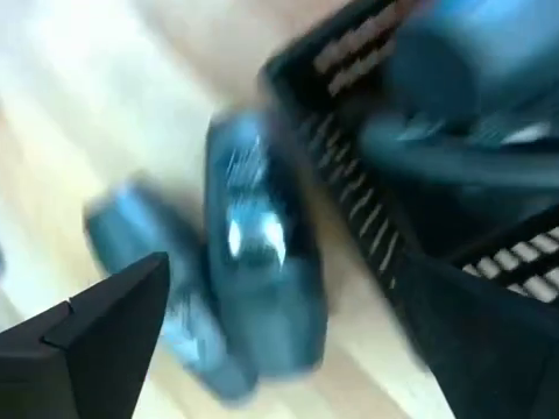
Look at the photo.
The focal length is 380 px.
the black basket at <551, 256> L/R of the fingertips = right
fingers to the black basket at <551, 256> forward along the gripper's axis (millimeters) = 32
